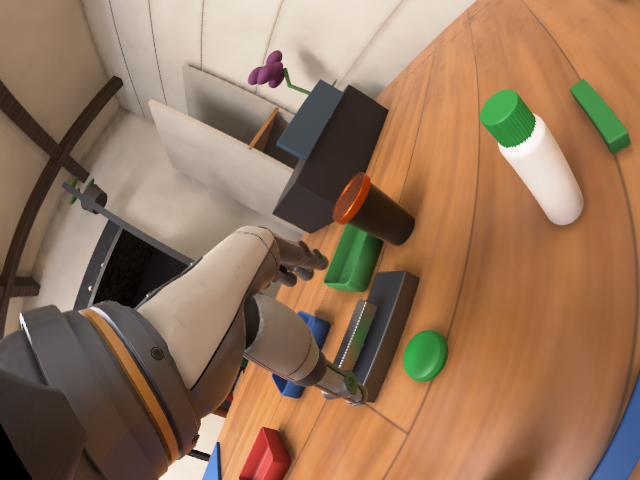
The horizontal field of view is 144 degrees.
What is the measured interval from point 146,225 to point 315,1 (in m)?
1.872

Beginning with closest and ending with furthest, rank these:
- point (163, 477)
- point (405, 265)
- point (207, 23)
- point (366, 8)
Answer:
point (405, 265), point (366, 8), point (207, 23), point (163, 477)

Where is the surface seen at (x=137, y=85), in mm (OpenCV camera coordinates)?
(-1377, -1166, 1314)

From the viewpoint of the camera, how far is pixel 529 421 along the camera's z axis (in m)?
0.079

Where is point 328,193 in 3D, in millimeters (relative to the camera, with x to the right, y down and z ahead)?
(17, -94, 507)

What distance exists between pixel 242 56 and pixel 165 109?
1.487ft

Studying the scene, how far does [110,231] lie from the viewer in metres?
1.478

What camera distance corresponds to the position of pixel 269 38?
0.801m

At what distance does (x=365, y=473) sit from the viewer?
0.498 ft

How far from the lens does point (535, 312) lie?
0.370ft

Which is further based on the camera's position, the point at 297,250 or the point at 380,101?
the point at 380,101

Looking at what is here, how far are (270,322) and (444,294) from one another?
0.163m

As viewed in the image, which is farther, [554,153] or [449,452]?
[449,452]

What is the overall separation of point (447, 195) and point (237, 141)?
106.9cm

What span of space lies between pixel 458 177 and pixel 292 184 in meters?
0.344

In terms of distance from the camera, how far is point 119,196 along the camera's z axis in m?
1.614

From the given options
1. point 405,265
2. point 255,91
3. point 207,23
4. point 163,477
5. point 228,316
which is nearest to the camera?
point 228,316

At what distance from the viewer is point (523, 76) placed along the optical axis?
181 millimetres

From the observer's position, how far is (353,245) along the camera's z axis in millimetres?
414

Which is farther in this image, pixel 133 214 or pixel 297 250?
pixel 133 214

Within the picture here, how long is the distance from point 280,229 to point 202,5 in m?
1.690

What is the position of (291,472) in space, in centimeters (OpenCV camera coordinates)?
(-3.7, 30.3, 23.2)

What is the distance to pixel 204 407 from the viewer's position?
6.2 cm
